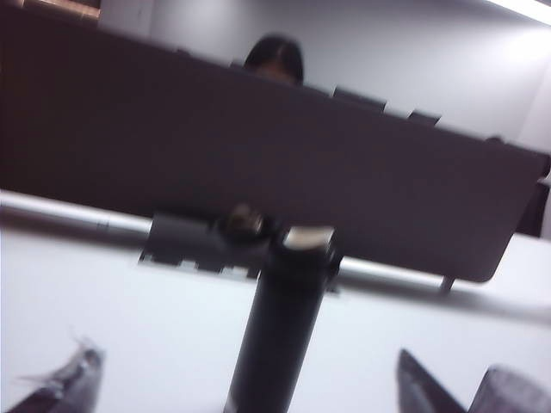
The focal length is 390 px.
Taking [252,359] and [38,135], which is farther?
[38,135]

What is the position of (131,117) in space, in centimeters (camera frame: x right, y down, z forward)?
(-26.9, -16.0, 69.6)

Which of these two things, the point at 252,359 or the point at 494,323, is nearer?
the point at 252,359

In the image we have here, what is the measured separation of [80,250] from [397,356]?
1.778 feet

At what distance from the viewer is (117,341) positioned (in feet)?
1.571

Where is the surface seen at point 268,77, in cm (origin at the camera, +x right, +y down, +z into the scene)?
(-2.6, -23.5, 70.8)

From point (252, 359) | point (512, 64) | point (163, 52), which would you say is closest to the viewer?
point (252, 359)

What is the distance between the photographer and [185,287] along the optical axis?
2.087 feet

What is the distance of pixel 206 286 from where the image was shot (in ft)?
2.151

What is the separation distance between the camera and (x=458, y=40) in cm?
389.0

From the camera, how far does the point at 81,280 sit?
582 millimetres

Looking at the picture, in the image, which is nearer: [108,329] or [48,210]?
[108,329]

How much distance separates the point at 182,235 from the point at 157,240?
4.5 cm

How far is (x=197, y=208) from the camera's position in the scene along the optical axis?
76.9 cm

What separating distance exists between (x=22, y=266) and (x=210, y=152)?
1.144 ft

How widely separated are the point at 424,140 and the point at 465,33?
148.99 inches

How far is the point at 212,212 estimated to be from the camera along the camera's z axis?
775 millimetres

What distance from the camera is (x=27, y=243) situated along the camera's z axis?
2.091ft

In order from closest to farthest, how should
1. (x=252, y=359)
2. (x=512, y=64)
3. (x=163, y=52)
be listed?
1. (x=252, y=359)
2. (x=163, y=52)
3. (x=512, y=64)

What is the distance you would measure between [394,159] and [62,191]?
0.639 m

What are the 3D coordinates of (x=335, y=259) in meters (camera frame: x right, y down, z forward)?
(0.048, 0.048, 0.360)

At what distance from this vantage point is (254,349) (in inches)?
14.72

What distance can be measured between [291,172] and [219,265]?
8.95 inches
